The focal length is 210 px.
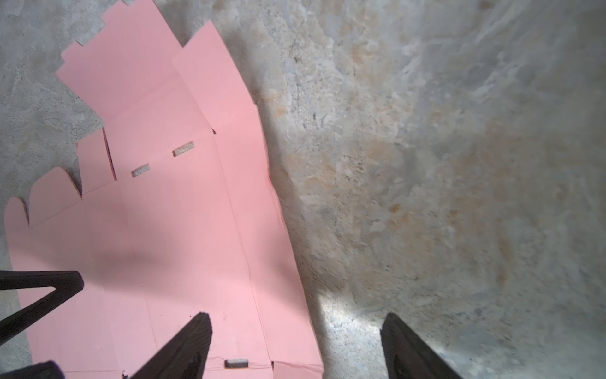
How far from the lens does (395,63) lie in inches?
4.31

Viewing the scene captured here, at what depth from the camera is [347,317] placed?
124 mm

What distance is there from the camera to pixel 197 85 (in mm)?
134

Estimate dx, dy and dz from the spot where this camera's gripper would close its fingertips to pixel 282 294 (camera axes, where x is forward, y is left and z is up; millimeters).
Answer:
(38, 5, -2)

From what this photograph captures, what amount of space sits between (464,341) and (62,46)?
1.175ft

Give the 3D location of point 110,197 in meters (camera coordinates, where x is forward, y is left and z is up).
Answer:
(0.177, 0.150, 0.005)

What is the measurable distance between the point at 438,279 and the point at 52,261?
0.326 metres

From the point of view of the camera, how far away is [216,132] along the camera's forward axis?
0.140 metres

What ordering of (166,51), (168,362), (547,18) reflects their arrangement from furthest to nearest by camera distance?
(166,51) → (547,18) → (168,362)

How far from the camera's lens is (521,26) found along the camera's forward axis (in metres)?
0.094

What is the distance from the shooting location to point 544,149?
9.3 centimetres

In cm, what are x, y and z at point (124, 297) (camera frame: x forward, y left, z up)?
(17.7, 13.9, -7.2)

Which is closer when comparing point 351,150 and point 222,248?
point 351,150

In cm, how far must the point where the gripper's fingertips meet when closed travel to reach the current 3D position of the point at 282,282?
3.8

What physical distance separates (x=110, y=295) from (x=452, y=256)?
0.829 feet

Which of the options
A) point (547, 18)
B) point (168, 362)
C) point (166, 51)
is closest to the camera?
point (168, 362)

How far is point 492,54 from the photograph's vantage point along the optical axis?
0.319 feet

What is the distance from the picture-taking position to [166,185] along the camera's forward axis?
156 millimetres

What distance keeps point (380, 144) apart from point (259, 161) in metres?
0.070

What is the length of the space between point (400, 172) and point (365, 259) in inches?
1.87

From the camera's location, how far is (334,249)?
0.407 ft

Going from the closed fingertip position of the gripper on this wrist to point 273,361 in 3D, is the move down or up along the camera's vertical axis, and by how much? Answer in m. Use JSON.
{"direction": "down", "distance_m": 0.044}

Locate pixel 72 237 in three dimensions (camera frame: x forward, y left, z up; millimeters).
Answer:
(196, 202, -28)

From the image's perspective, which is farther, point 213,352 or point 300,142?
point 213,352

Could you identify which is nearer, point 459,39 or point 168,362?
point 168,362

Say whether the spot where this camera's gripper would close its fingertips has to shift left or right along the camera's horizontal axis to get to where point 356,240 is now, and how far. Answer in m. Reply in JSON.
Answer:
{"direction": "right", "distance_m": 0.037}

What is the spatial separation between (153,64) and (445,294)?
22.3 centimetres
